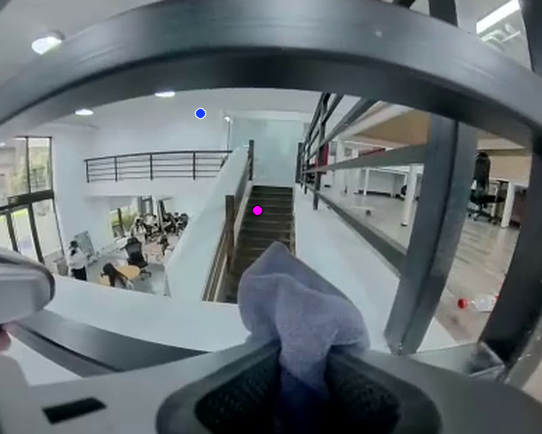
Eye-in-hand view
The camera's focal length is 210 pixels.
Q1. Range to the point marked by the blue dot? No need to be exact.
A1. 21ft.

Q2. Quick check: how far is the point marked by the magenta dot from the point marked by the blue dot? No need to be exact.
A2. 12ft.

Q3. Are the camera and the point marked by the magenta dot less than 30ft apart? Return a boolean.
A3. True

